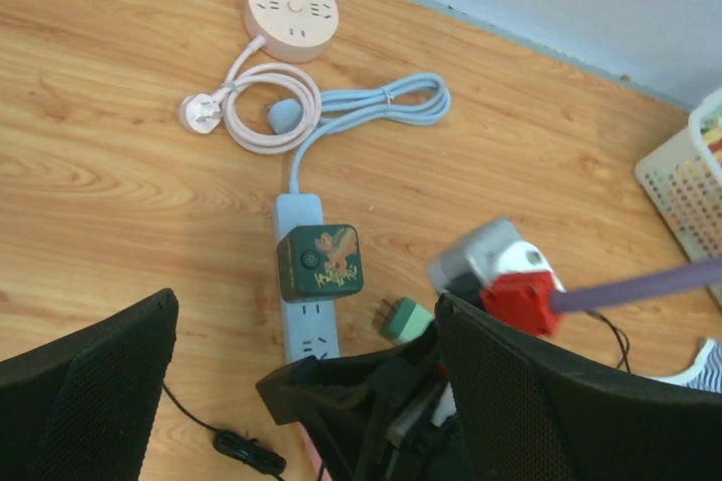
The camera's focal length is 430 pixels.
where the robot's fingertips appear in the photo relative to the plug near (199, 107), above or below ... below
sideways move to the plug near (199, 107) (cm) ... 10.4 left
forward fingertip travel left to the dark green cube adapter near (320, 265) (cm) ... 12.2
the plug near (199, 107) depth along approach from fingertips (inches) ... 10.7
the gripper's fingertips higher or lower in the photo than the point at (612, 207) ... lower
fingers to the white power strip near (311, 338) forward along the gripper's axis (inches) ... 3.9
